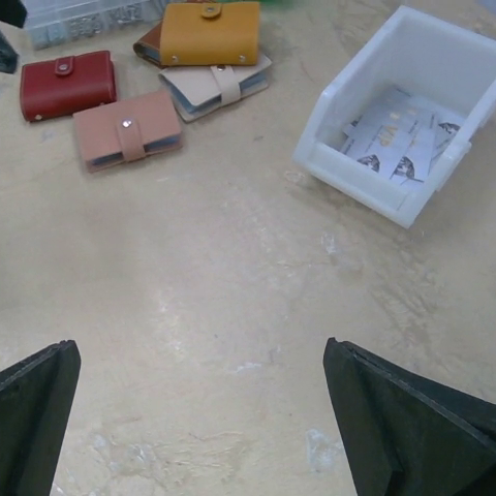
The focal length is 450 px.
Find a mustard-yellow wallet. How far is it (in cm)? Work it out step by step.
Position in the image: (210, 35)
Edge pixels: (161, 34), (258, 33)
Apparent span = √((258 − 161)² + (34 − 33)²) = 97 px
True span ≈ 10.4 cm
Depth = focal length × true span ÷ apparent span = 450 × 10.4 ÷ 97 = 48.2 cm
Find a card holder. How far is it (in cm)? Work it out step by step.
Position in the image: (127, 129)
Edge pixels: (78, 144), (177, 116)
Apparent span = √((177 − 78)² + (144 − 116)²) = 103 px
True span ≈ 10.5 cm
Depth = focal length × true span ÷ apparent span = 450 × 10.5 ÷ 103 = 45.9 cm
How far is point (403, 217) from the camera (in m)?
0.374
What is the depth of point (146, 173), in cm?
46.2
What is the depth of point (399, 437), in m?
0.092
